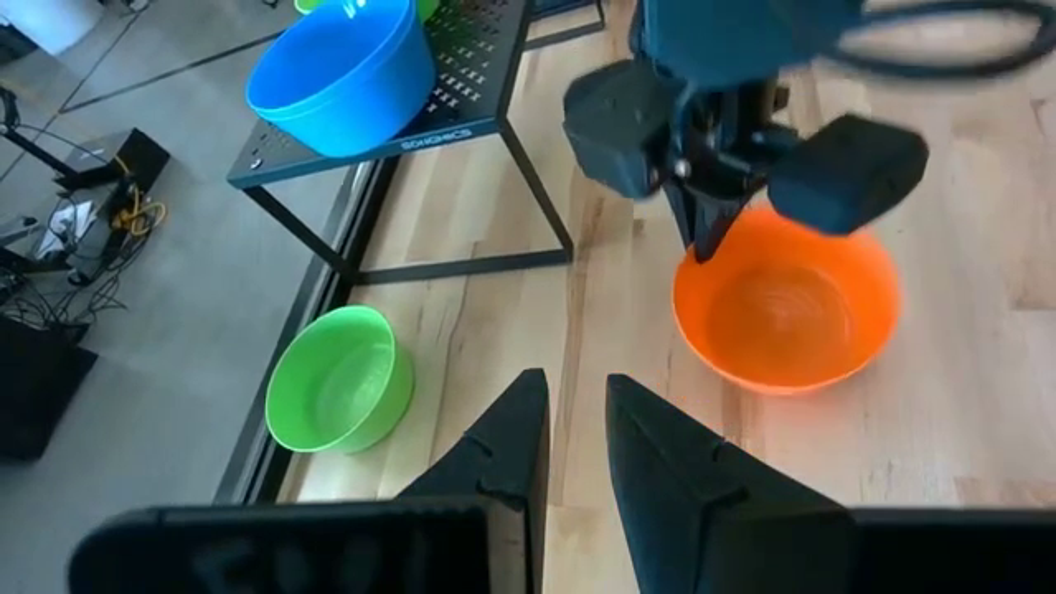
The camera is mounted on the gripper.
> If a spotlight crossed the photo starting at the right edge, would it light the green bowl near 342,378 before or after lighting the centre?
after
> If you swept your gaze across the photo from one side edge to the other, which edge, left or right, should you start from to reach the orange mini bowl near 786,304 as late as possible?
left
